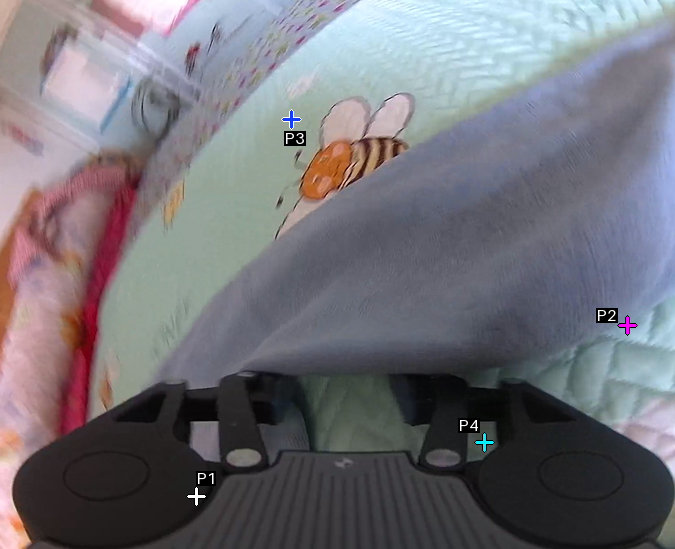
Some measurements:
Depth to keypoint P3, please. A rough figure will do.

14 inches.

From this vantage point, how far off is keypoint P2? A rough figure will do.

Maybe 3 inches.

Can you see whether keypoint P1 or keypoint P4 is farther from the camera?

Looks like keypoint P4.

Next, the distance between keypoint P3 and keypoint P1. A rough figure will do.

Approximately 15 inches.

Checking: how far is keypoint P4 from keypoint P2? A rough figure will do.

They're about 3 inches apart.

